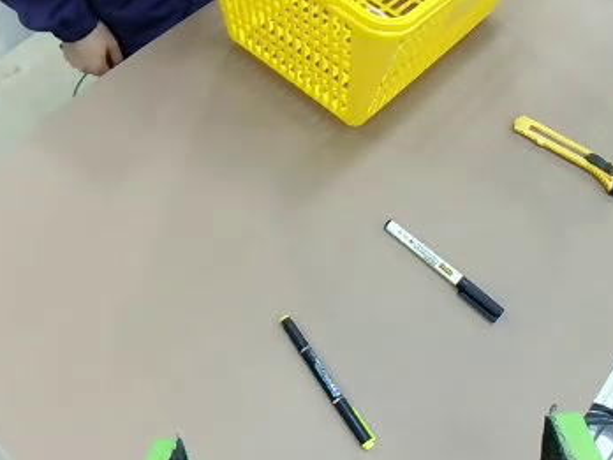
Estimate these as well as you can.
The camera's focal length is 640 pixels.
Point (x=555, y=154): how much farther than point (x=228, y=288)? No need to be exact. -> 4 inches
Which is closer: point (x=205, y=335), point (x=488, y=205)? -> point (x=205, y=335)
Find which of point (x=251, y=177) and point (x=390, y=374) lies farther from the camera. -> point (x=251, y=177)
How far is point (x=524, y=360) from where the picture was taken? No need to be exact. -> 22 inches
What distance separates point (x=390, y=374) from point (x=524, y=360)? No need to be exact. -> 5 inches
